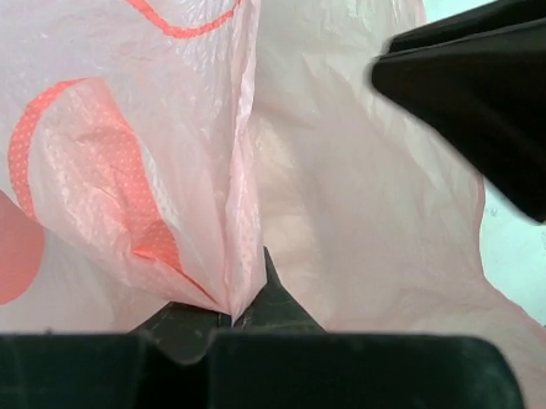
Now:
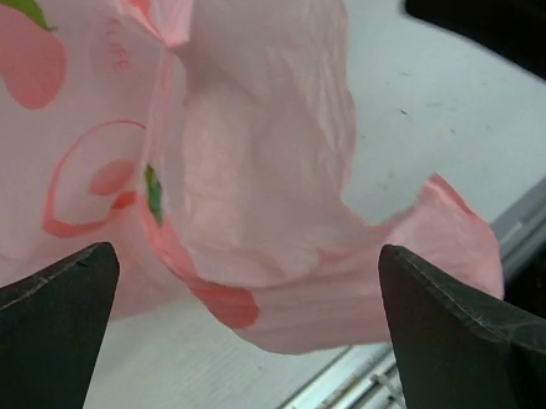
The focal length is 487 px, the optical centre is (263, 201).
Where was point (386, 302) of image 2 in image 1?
on the gripper
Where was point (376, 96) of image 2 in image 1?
hidden
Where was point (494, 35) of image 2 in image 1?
moved
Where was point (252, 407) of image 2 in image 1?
out of view
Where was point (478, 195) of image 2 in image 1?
out of view
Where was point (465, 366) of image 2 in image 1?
on the gripper
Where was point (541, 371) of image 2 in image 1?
on the gripper
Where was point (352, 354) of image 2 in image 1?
out of view
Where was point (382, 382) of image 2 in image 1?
out of view
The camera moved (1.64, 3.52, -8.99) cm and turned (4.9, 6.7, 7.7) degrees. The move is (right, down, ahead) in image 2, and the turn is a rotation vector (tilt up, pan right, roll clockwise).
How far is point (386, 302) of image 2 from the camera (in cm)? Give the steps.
Match in image 1: it moves with the camera, so can't triangulate
Estimated depth ≈ 14.5 cm
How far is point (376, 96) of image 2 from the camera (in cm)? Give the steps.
Match in image 1: hidden, so can't triangulate
Estimated depth ≈ 51.0 cm
